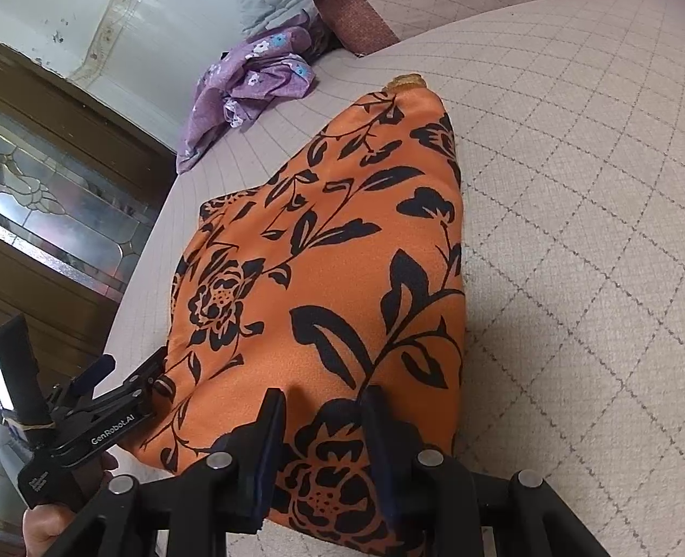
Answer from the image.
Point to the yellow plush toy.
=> I can't spot any yellow plush toy.
